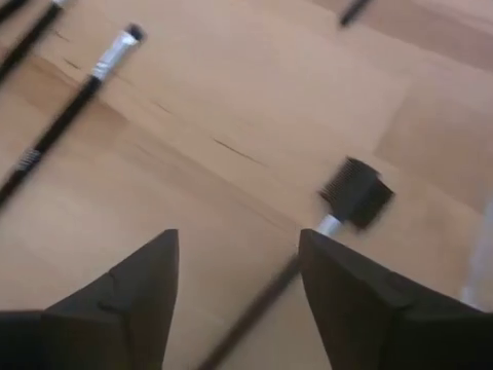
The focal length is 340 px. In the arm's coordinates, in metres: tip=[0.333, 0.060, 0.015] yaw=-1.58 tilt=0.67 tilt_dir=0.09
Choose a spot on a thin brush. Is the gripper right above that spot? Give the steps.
Thin brush: at (129, 37)
Going straight down, the gripper lands at: (242, 254)
Error right in the image: about -0.056 m
Error up in the image: about 0.114 m
Image right, in the arm's axes = (cos(yaw), sin(yaw)) = (cos(-1.58), sin(-1.58)) = (-0.009, -1.000)
Image up, in the arm's axes = (-sin(yaw), cos(yaw)) = (1.000, -0.009)
Move = error right * image right + error up * image up = -0.056 * (-0.009, -1.000) + 0.114 * (1.000, -0.009) = (0.115, 0.055) m
Goal = tip + move = (0.333, 0.060) + (0.115, 0.055) = (0.448, 0.115) m
Length of the move = sqrt(0.115^2 + 0.055^2) = 0.127 m
Lined up (within 0.02 m)? 0.127 >= 0.02, so no
